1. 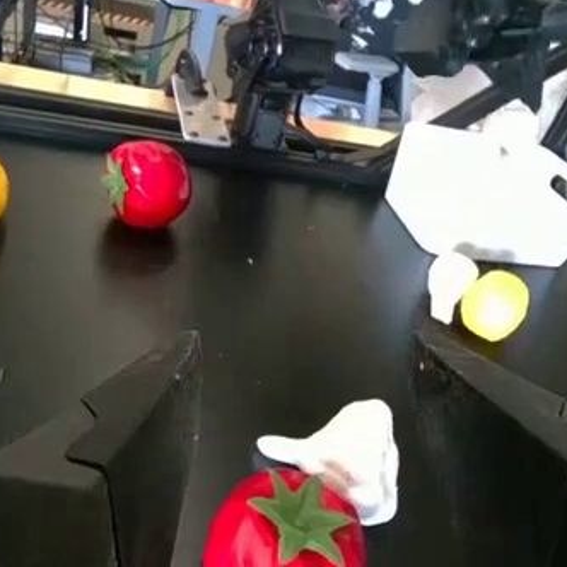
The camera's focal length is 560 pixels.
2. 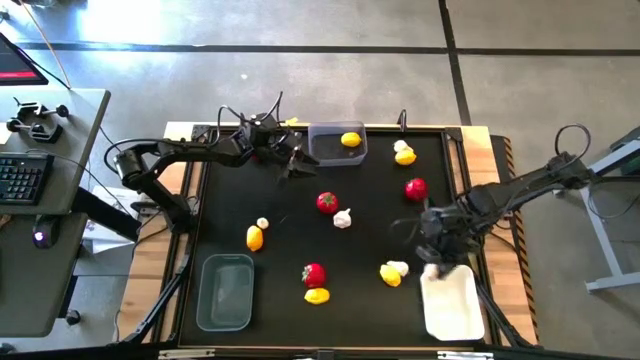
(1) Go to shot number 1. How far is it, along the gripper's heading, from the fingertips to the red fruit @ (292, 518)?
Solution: About 65 mm.
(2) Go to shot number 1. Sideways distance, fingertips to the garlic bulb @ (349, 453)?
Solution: 31 mm right or so.
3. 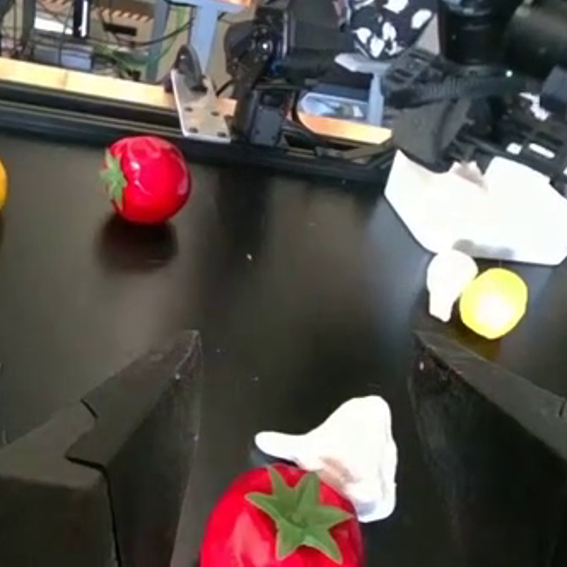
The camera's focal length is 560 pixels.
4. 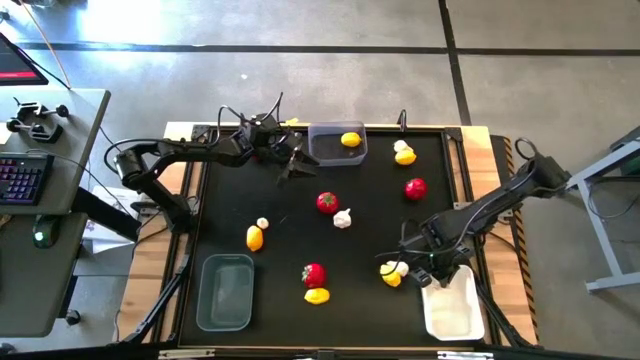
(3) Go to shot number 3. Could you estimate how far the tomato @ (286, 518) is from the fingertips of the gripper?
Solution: About 121 mm from the tomato @ (286, 518).
